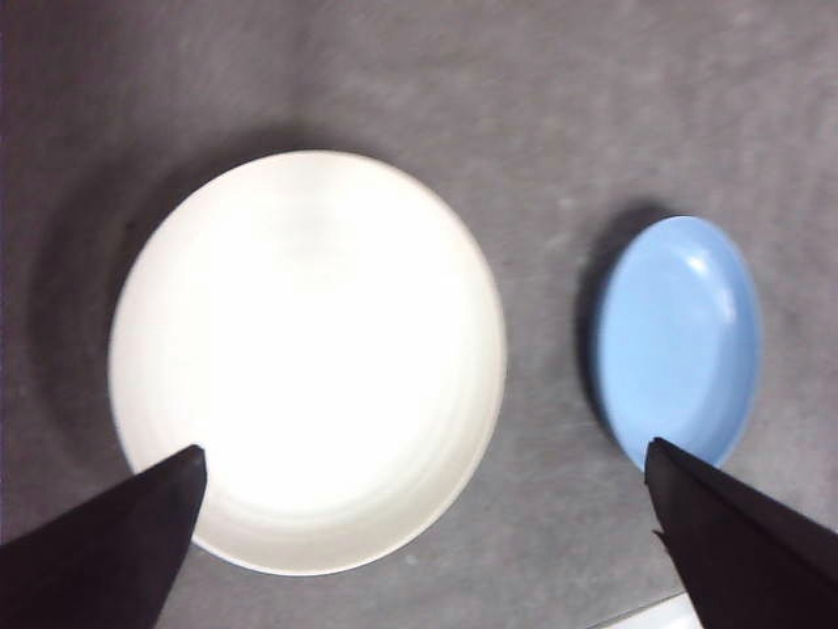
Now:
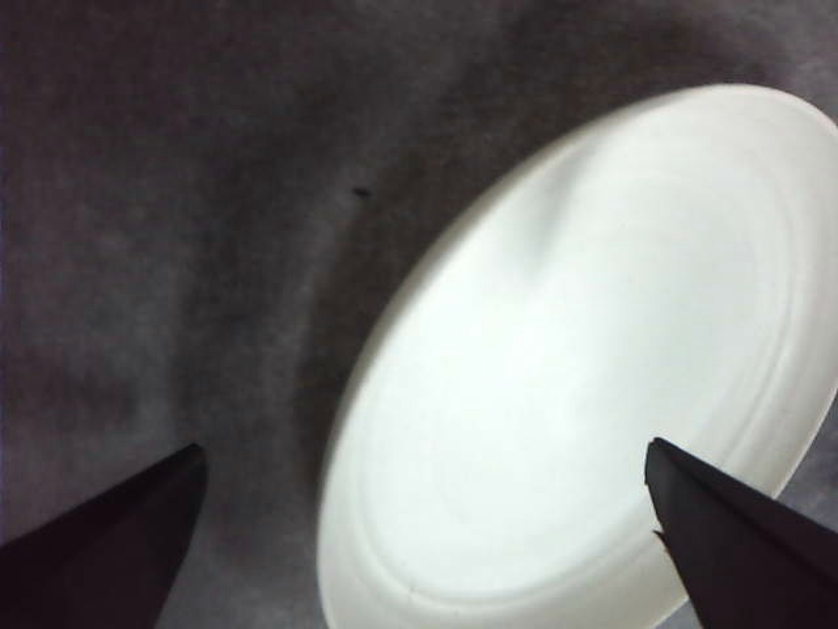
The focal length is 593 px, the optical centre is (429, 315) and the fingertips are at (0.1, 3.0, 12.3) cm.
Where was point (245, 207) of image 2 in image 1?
[63, 234]
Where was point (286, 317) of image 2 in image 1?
[90, 293]
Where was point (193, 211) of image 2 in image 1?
[35, 236]
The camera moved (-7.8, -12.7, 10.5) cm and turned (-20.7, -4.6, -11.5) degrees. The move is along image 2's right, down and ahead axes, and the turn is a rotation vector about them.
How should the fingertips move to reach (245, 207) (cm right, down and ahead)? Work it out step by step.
In image 1: (63, 234)
Lens distortion: small
Without the rotation = (63, 234) rotated by (20.7, 4.6, 11.5) degrees = (126, -74)
Shift in y = -74 - 207 = -281 px
Pixels from centre = -74 - 315 = -389 px
Depth = (focal length * move down - pixels from centre * move ahead) / shift = (593 * (-12.7) - (-389) * 10.5) / (-281) = (-7531.1 - (-4084.5)) / (-281) = -3446.6 / (-281) = 12.3 cm
Right of the camera = (x - centre x) * depth / focal length = (245 - 429) * 12.3 / 593 = -3.8 cm
Down from the camera = (y - centre y) * depth / focal length = (207 - 315) * 12.3 / 593 = -2.2 cm
Offset = (right, down, depth) - fingertips = (-3.8, -2.2, 12.3) - (0.1, 3.0, 12.3) = (-3.9, -5.2, 0.0) cm
Is that point where the fingertips would close? no
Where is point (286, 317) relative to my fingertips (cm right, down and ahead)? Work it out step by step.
In image 1: (90, 293)
Lens distortion: small
Without the rotation = (90, 293) rotated by (20.7, 4.6, 11.5) degrees = (154, 3)
Shift in y = 3 - 317 = -314 px
Pixels from centre = 3 - 315 = -312 px
Depth = (focal length * move down - pixels from centre * move ahead) / shift = (593 * (-12.7) - (-312) * 10.5) / (-314) = (-7531.1 - (-3276)) / (-314) = -4255.1 / (-314) = 13.6 cm
Right of the camera = (x - centre x) * depth / focal length = (286 - 429) * 13.6 / 593 = -3.3 cm
Down from the camera = (y - centre y) * depth / focal length = (317 - 315) * 13.6 / 593 = 0.0 cm
Offset = (right, down, depth) - fingertips = (-3.3, 0.0, 13.6) - (0.1, 3.0, 12.3) = (-3.4, -3.0, 1.3) cm
Is that point where the fingertips would close? no
